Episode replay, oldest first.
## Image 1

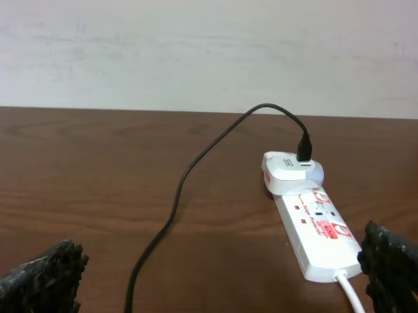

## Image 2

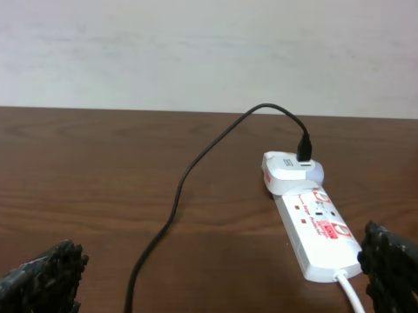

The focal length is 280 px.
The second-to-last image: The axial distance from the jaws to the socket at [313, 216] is 185 mm.
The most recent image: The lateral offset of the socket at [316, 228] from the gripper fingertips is 111 mm right.
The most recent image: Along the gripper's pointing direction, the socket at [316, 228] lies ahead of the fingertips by 168 mm.
